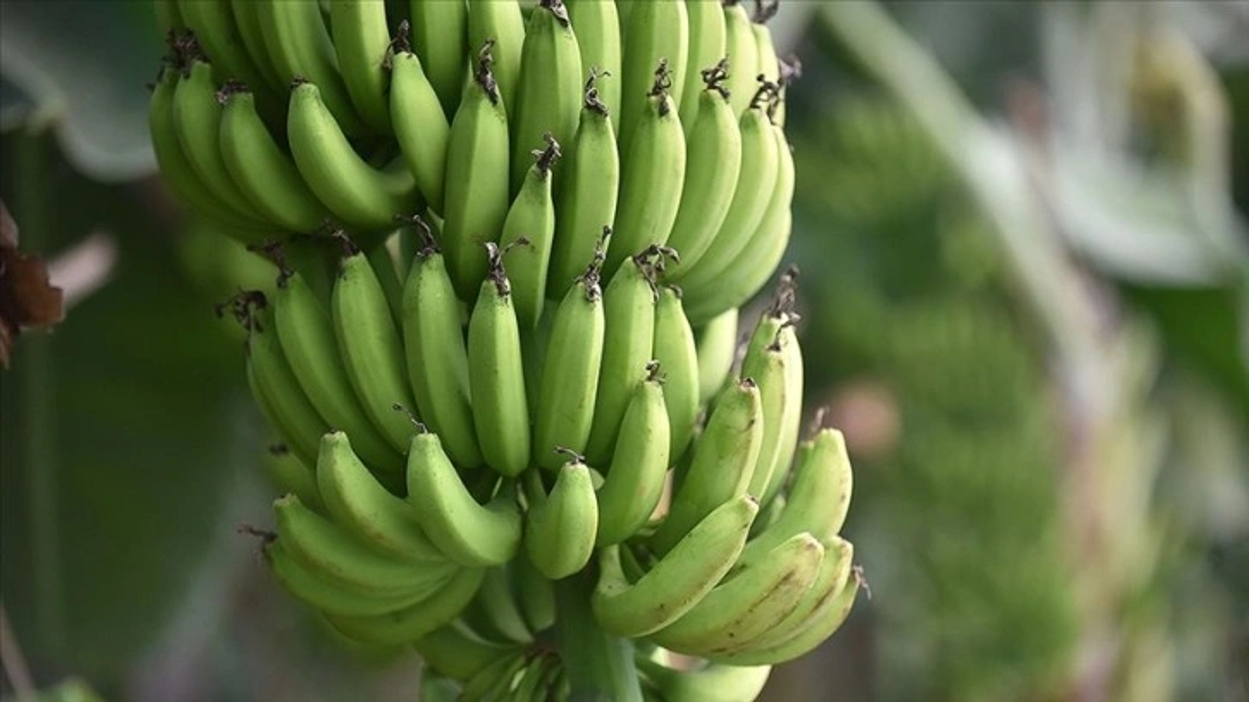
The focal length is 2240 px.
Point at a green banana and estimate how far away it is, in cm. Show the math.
Position in the image: (475, 179)
Edges: (465, 296), (489, 45)
Apparent span = √((489 - 465)² + (296 - 45)²) = 252 px
Physical span ≈ 14.5 cm
Distance from the camera = focal length · physical span / apparent span = 2240 · 14.5 / 252 = 128.9 cm
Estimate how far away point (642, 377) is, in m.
1.273
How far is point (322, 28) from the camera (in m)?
1.339
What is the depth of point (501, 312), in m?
1.248
